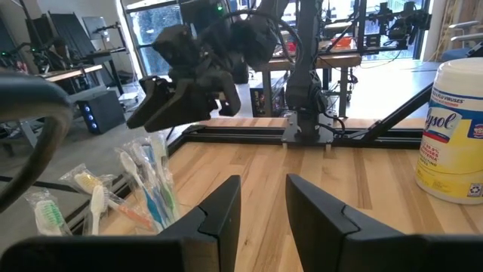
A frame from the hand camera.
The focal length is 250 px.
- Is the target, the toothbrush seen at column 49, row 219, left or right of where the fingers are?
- Left.
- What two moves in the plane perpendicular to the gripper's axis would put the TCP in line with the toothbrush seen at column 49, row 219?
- Left: 20.8 centimeters, then down: 10.7 centimeters.
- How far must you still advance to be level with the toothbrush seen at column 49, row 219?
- 10.6 centimeters.
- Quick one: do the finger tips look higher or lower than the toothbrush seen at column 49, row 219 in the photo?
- Higher.
